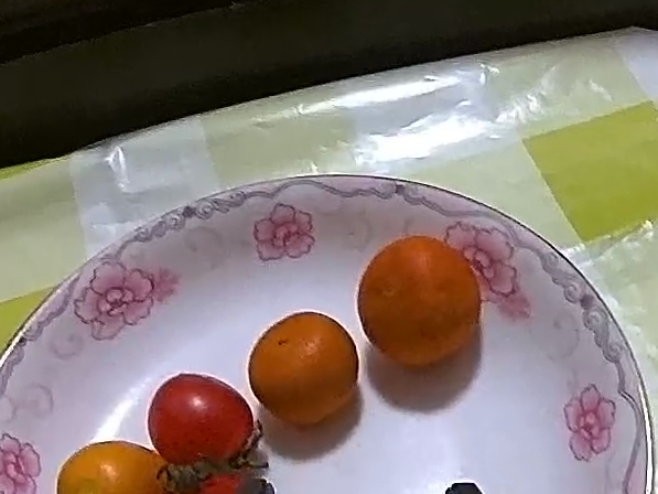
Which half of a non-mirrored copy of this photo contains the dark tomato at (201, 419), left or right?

left

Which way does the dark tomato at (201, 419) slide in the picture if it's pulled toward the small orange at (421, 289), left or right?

right

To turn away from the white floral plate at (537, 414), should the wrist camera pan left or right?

left

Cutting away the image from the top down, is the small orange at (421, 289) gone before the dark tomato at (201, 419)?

yes

